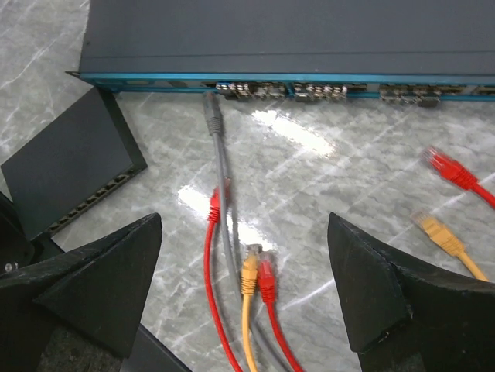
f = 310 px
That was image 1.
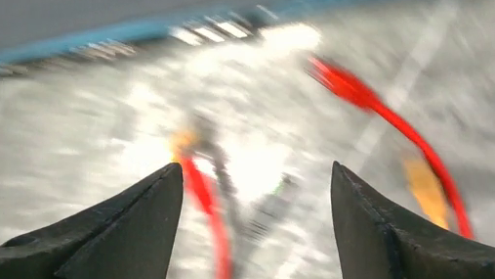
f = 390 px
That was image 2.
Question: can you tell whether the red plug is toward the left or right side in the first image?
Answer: right

